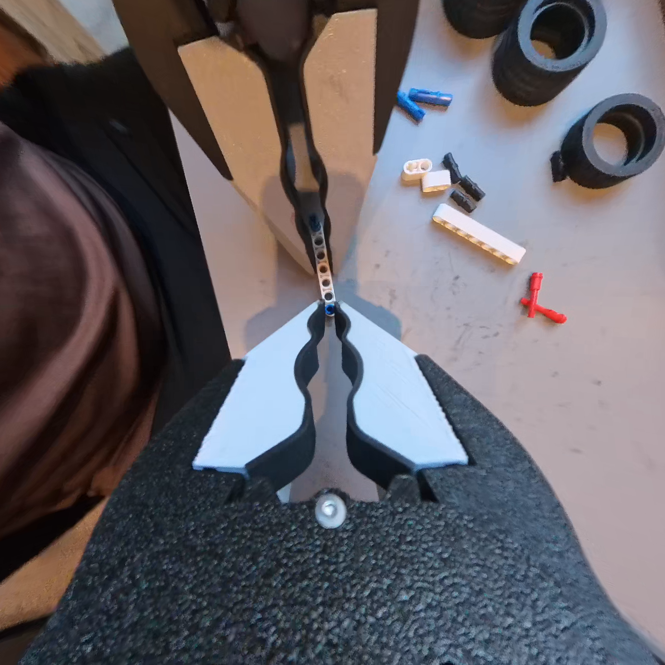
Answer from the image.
**Judging by depth only, is the point at (x=492, y=0) nearer to the viewer than the point at (x=106, y=44)?**
yes

**Checking: how far is the point at (x=547, y=21) from my camera right now? I need it in cm.**
Around 14.5 centimeters.

**the depth at the point at (x=138, y=529)? I need it in cm.**
Depth: 5.2 centimeters.

